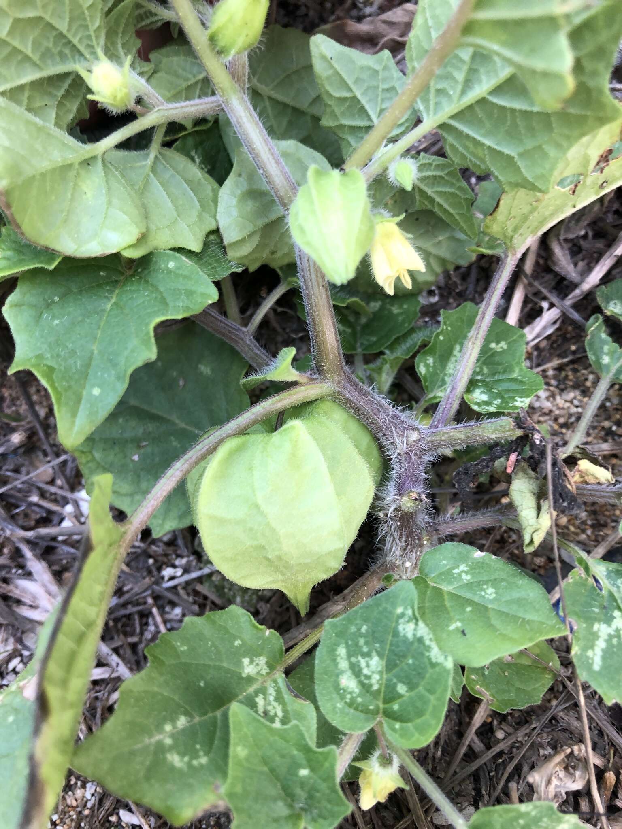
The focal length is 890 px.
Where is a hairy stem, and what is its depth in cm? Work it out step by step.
Pixel: (211, 447)
Opposite edges: (121, 541), (320, 382)
Size in the image = √((320 − 121)² + (541 − 382)²) = 255 px
Real size ≈ 4.2 cm
Depth = focal length × real size / size in the image = 890 × 4.2 / 255 = 14.7 cm
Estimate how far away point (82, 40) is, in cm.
15.3
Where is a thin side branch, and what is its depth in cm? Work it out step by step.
Pixel: (473, 342)
Opposite edges: (439, 427), (512, 251)
Size in the image = √((512 − 439)² + (427 − 251)²) = 191 px
Real size ≈ 3.5 cm
Depth = focal length × real size / size in the image = 890 × 3.5 / 191 = 16.3 cm
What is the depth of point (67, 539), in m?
0.19
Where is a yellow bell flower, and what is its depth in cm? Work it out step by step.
Pixel: (392, 256)
Opposite edges: (385, 219), (392, 295)
Size in the image = √((392 − 385)² + (295 − 219)²) = 76 px
Real size ≈ 1.2 cm
Depth = focal length × real size / size in the image = 890 × 1.2 / 76 = 14.1 cm
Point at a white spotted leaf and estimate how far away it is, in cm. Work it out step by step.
Pixel: (383, 670)
Opposite edges: (363, 604), (408, 747)
Size in the image = √((408 − 363)² + (747 − 604)²) = 150 px
Real size ≈ 2.3 cm
Depth = focal length × real size / size in the image = 890 × 2.3 / 150 = 13.6 cm
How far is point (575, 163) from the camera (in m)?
0.15
